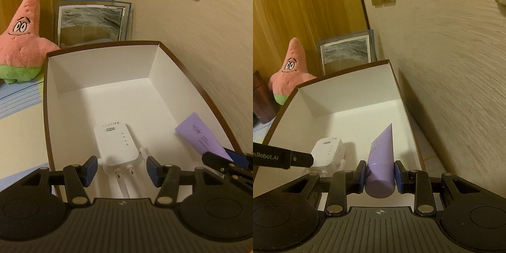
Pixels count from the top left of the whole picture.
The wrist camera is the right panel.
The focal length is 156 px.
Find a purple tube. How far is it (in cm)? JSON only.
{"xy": [381, 156], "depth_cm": 13.0}
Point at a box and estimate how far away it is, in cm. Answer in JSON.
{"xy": [343, 74], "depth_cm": 34.8}
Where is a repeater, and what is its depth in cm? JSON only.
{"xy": [327, 153], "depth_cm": 27.0}
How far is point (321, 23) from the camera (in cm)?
43.2
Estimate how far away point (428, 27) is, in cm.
16.4
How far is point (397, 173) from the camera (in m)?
0.11
